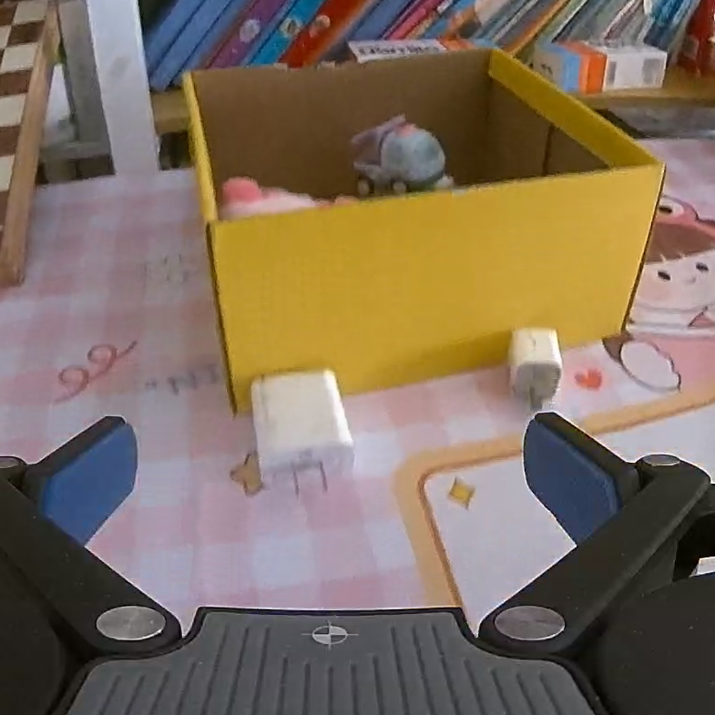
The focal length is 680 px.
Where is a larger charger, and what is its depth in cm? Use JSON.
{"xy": [301, 421], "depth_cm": 31.2}
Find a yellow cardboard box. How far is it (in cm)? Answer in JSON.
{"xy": [420, 279], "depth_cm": 32.5}
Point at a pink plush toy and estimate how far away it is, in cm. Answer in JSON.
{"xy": [260, 193], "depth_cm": 36.7}
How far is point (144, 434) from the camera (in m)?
0.337
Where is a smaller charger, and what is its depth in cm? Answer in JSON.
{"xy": [534, 360], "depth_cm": 34.1}
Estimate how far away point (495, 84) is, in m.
0.498
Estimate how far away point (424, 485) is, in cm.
30.9
